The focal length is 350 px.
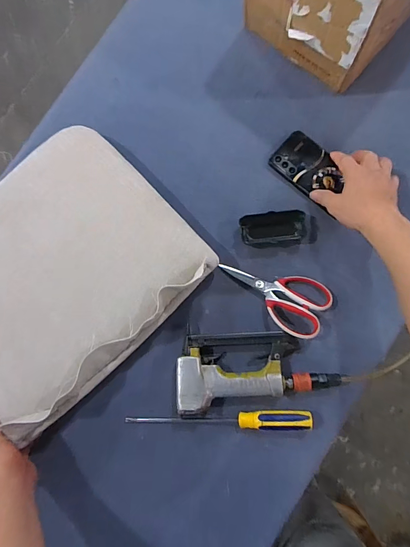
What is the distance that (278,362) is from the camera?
551 millimetres

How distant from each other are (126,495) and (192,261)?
0.39 meters

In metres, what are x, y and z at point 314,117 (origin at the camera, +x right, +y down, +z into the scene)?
(0.198, -0.282, 0.626)

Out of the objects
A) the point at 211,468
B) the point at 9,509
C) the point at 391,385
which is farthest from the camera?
the point at 391,385

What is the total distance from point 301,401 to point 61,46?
5.909 feet

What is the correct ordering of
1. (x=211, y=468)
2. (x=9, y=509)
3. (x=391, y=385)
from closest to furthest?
(x=9, y=509) < (x=211, y=468) < (x=391, y=385)

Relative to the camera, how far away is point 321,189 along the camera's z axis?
579mm

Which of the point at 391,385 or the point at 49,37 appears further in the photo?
the point at 49,37

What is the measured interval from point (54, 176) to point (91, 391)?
0.36 m

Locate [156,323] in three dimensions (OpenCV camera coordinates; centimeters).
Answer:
(-7.9, 8.1, 56.4)

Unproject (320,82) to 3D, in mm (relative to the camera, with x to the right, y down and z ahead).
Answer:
(209, -345, 628)

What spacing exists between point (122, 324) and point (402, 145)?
0.56m

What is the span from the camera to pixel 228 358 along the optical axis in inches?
22.69

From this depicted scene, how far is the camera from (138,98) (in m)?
0.69

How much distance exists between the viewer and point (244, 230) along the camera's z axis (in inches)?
23.39

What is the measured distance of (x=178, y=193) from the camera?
2.062 feet

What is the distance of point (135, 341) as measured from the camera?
1.852ft

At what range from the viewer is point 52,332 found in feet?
1.83

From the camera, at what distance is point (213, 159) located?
64.6 centimetres

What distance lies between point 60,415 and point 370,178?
23.78 inches

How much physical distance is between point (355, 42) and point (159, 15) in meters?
0.40

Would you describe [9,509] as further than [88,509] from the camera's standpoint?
No
